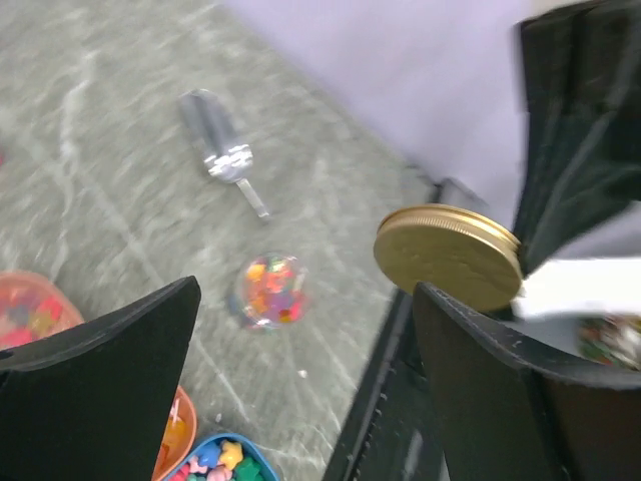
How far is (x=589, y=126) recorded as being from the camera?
17.7cm

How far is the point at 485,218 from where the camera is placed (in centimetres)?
18.7

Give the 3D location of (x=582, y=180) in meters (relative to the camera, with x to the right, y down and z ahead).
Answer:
(0.128, -0.030, 0.188)

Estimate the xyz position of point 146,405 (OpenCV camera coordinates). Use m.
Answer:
(-0.047, 0.045, 0.107)

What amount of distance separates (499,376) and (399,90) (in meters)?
0.662

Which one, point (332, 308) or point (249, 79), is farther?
point (249, 79)

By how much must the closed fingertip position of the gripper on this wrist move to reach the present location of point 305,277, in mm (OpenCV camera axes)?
(-11, 26, 362)

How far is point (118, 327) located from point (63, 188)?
1.279ft

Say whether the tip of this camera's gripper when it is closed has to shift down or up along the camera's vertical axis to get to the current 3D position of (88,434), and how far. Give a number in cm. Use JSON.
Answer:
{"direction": "down", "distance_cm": 2.2}

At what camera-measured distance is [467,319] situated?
0.342 feet

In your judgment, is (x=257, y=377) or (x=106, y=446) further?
(x=257, y=377)

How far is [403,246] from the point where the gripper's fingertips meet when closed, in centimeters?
8.3

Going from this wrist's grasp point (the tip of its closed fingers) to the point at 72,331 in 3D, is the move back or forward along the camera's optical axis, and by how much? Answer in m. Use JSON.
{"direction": "back", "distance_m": 0.056}

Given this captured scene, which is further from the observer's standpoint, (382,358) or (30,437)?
(382,358)

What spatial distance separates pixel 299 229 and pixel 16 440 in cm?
47.6

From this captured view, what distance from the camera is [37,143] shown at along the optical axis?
412 millimetres

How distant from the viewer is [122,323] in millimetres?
97

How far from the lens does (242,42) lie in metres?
0.624

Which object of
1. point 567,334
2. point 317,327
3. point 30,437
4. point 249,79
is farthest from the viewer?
point 567,334

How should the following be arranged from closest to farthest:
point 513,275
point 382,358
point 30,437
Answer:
point 30,437 < point 513,275 < point 382,358

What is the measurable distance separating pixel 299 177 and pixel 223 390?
30.6cm

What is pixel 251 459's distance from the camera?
365 mm

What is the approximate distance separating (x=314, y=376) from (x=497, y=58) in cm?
51.7

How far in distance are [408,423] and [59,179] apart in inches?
19.50

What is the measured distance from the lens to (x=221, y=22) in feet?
2.031

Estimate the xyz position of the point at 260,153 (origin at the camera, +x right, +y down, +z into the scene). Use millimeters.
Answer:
(-82, -126, 554)

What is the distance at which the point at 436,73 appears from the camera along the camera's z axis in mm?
622
